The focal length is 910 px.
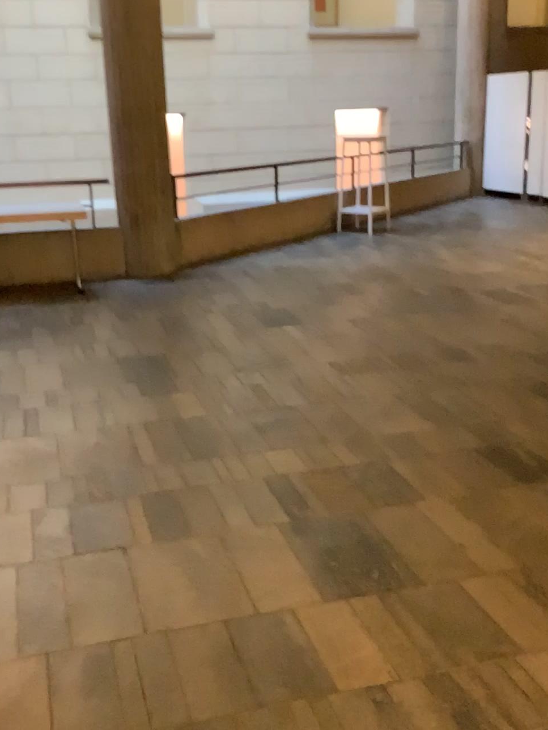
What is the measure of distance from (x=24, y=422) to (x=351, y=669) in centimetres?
256

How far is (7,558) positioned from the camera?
3251 millimetres

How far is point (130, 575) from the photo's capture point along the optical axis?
311cm

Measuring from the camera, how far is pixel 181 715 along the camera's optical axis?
7.84ft

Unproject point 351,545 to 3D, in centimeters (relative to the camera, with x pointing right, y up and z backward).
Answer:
(28, -65, -327)

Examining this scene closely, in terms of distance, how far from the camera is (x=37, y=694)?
2493 mm

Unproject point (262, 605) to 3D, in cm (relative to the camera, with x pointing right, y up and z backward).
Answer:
(-4, -77, -291)

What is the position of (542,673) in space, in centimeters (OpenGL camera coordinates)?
(74, -84, -249)

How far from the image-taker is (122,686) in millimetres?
2520

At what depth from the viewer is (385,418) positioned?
449 cm

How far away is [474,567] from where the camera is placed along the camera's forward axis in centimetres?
307

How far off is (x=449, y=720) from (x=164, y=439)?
7.45 ft

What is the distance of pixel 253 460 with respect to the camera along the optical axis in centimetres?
404

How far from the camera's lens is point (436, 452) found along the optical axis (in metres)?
4.06
